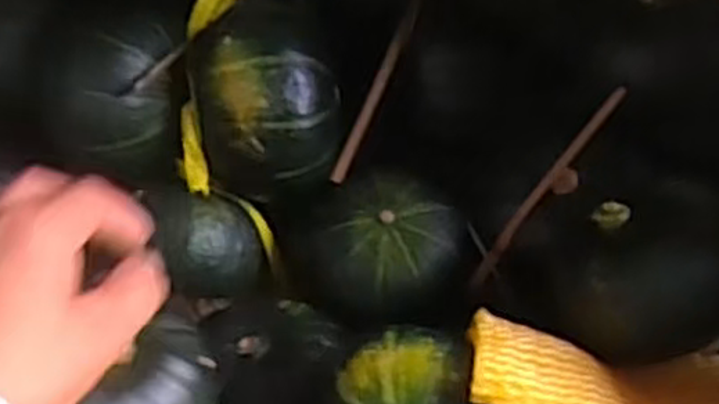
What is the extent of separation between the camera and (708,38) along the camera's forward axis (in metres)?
0.485

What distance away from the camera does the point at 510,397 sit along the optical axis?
0.378 meters

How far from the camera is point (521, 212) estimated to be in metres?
0.489

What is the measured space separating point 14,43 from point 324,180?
17.1 centimetres

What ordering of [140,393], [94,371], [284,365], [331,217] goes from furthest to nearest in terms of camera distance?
[331,217] > [284,365] > [140,393] > [94,371]

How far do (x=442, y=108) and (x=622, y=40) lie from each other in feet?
0.325

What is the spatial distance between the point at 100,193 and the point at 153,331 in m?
0.066

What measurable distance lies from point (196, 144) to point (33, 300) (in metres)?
0.169

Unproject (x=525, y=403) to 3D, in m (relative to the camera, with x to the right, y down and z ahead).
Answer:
(0.065, 0.079, 0.380)

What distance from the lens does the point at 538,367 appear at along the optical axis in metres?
0.395

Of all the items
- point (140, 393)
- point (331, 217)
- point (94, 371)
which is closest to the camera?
point (94, 371)

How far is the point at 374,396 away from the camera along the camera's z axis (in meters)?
0.395

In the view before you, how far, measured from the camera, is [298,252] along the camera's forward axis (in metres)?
0.511

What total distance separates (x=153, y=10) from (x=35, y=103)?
0.242 ft

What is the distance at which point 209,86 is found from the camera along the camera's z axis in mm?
471

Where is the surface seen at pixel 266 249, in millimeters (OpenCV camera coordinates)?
(-48, 25, 512)

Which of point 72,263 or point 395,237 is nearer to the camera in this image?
point 72,263

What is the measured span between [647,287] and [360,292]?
0.476 ft

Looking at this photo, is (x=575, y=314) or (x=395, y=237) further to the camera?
(x=395, y=237)

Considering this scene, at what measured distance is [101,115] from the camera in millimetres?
475

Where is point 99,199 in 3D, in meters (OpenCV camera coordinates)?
(-0.101, -0.001, 0.381)

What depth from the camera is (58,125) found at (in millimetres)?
482

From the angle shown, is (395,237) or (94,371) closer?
(94,371)
